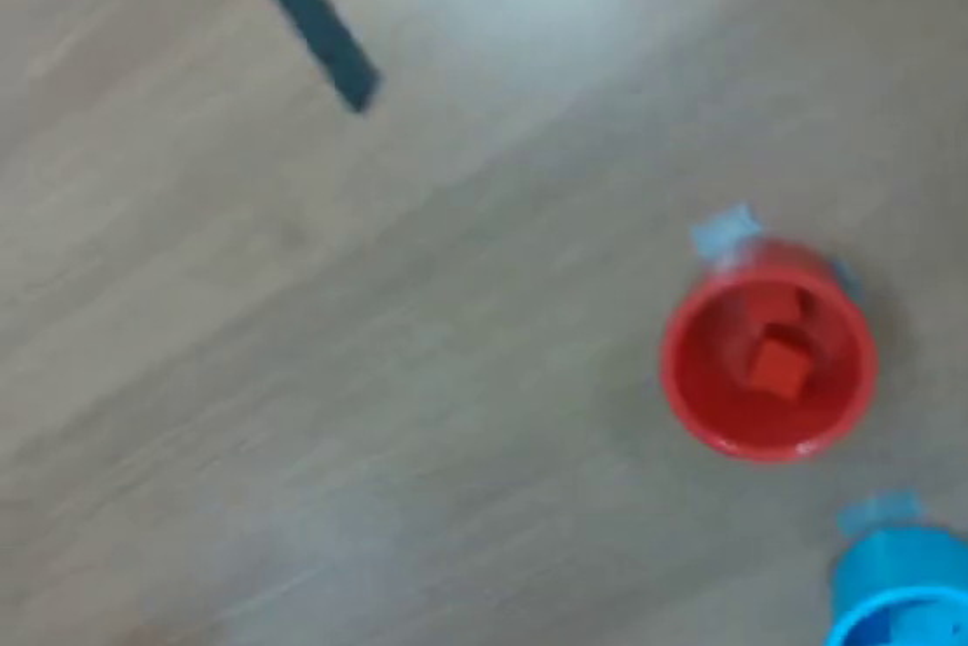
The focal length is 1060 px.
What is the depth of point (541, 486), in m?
0.615
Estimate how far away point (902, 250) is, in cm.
52.3
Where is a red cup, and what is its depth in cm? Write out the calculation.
Location: (770, 364)
Edges: (709, 274), (828, 446)
Size in pixels = √((828 - 709)² + (446 - 274)²) = 209 px
Physical size ≈ 9.7 cm
Depth = focal length × physical size / size in pixels = 1060 × 9.7 / 209 = 49.2 cm
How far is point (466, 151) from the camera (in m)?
0.541
